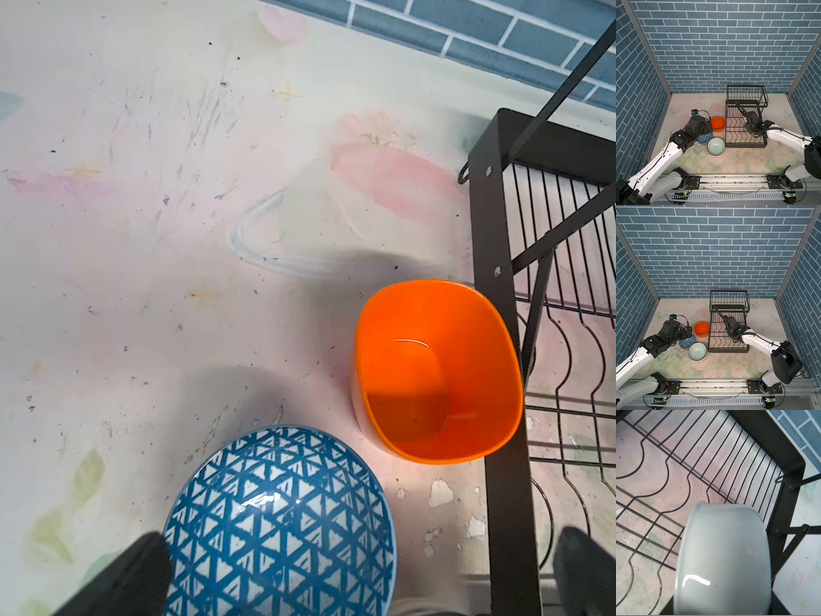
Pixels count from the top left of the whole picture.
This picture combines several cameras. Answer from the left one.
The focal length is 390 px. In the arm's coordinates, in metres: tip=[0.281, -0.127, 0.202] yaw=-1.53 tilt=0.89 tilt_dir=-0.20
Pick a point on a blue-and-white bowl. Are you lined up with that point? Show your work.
Blue-and-white bowl: pixel (280, 531)
Spot straight below the gripper: (284, 504)
Error right in the image: about -0.001 m
Error up in the image: about -0.014 m
Image right, in the arm's axes = (cos(yaw), sin(yaw)) = (cos(-1.53), sin(-1.53)) = (0.041, -0.999)
Image up, in the arm's axes = (-sin(yaw), cos(yaw)) = (0.999, 0.041)
Move = error right * image right + error up * image up = -0.001 * (0.041, -0.999) + (-0.014) * (0.999, 0.041) = (-0.014, 0.000) m
Goal = tip + move = (0.281, -0.127) + (-0.014, 0.000) = (0.267, -0.127) m
Distance to move = sqrt((-0.014)^2 + 0.000^2) = 0.014 m
Lined up (within 0.02 m)? 0.014 < 0.02, so yes
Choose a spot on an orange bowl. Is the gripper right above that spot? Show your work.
Orange bowl: pixel (437, 373)
Spot straight below the gripper: (284, 504)
Error right in the image: about 0.125 m
Error up in the image: about 0.091 m
Image right, in the arm's axes = (cos(yaw), sin(yaw)) = (cos(-1.53), sin(-1.53)) = (0.041, -0.999)
Image up, in the arm's axes = (-sin(yaw), cos(yaw)) = (0.999, 0.041)
Move = error right * image right + error up * image up = 0.125 * (0.041, -0.999) + 0.091 * (0.999, 0.041) = (0.096, -0.121) m
Goal = tip + move = (0.281, -0.127) + (0.096, -0.121) = (0.377, -0.248) m
Distance to move = sqrt(0.096^2 + (-0.121)^2) = 0.154 m
Lined up (within 0.02 m)? 0.154 >= 0.02, so no
